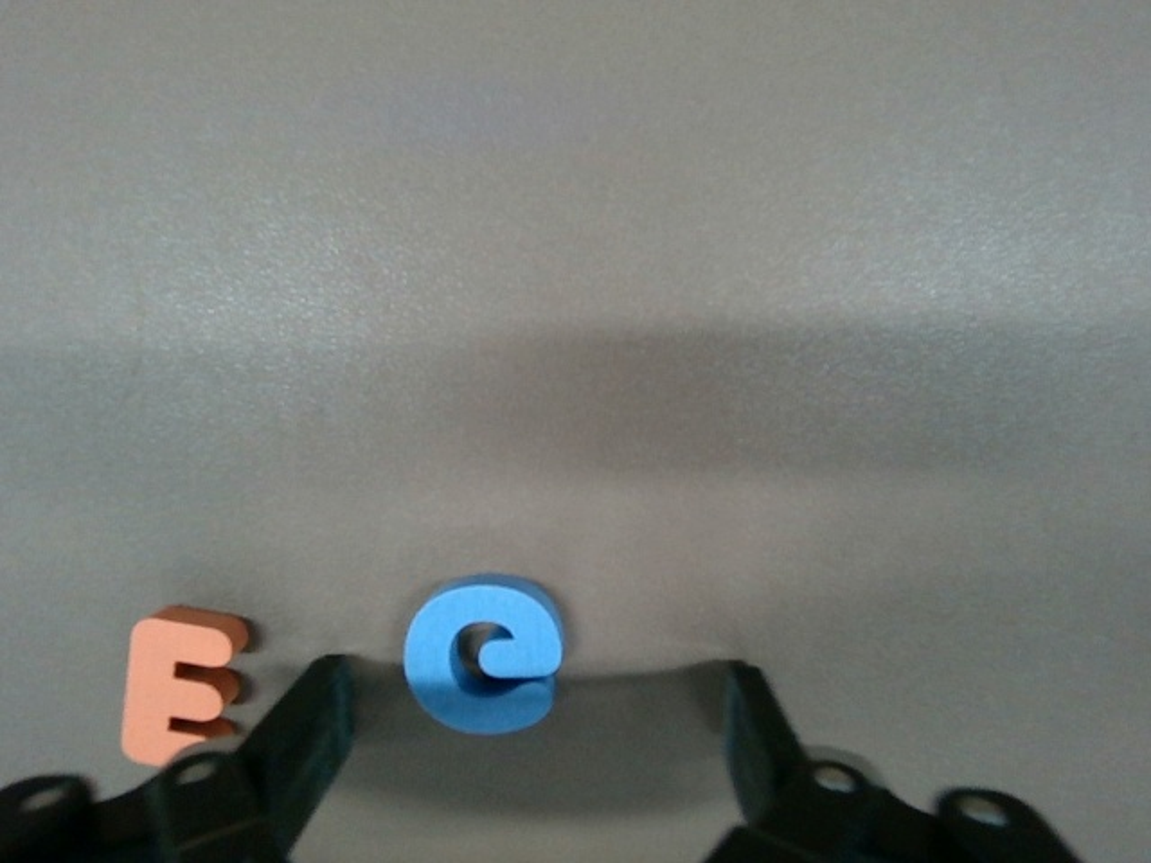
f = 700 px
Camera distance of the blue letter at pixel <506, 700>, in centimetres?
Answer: Somewhere near 14.1 centimetres.
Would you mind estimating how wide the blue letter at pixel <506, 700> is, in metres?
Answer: Close to 0.031 metres.
